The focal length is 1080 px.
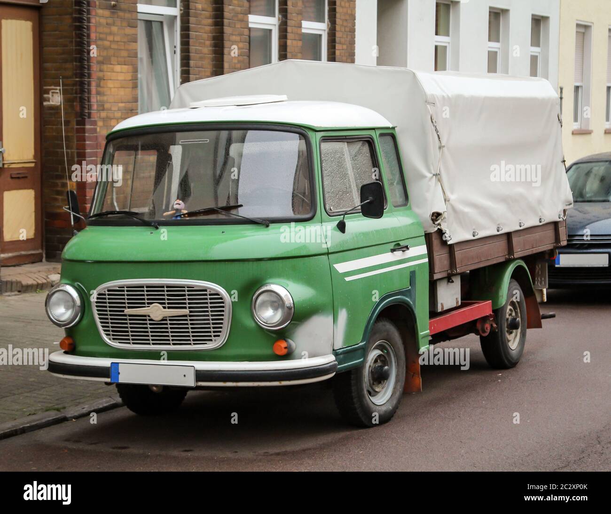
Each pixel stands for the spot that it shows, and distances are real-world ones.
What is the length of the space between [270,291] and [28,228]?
806cm

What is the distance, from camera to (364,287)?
279 inches

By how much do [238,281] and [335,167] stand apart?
1.17 m

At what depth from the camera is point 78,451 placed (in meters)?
6.94

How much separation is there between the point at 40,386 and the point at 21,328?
7.79ft

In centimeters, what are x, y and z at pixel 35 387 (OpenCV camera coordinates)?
(-214, 103, 862)

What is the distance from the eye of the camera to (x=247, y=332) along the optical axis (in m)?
6.53

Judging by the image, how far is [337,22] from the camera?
61.8 ft

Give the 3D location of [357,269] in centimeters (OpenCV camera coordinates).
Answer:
(34, 8, 705)

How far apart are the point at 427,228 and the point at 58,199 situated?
23.2 feet

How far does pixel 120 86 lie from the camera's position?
1437 cm

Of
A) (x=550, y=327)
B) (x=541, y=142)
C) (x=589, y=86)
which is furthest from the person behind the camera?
(x=589, y=86)

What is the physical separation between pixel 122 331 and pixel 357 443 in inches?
65.3

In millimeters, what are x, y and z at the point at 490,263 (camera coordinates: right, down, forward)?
(1550, 53, 9062)

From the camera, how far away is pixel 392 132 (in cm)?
794

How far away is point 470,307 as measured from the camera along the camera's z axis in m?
8.82

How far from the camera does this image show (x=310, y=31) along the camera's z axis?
61.1 ft

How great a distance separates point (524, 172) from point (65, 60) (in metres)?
6.65

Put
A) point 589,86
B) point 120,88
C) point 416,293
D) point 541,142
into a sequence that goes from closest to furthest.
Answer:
point 416,293 < point 541,142 < point 120,88 < point 589,86

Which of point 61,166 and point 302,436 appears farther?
point 61,166

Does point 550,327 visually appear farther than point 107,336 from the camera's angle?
Yes

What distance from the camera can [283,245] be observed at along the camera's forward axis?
6.60 meters

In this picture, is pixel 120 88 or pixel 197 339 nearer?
pixel 197 339
